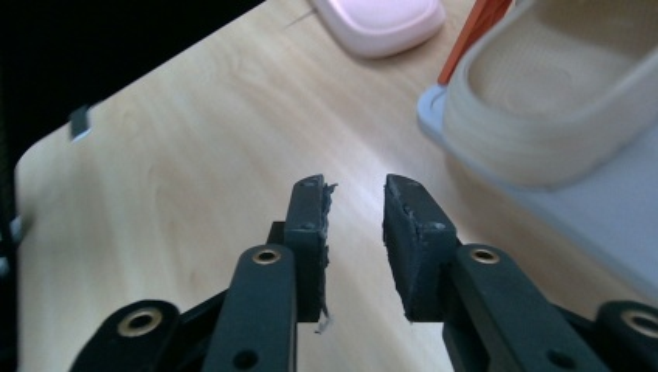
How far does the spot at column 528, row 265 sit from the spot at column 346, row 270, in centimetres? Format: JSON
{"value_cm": 9.7}
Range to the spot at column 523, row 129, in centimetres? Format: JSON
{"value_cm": 15.1}
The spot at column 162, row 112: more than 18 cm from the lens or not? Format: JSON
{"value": true}
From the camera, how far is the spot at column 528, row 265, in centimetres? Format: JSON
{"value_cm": 17.6}
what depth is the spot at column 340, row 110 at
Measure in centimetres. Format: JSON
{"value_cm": 27.0}
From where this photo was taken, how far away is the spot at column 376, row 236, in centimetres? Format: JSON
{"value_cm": 20.6}
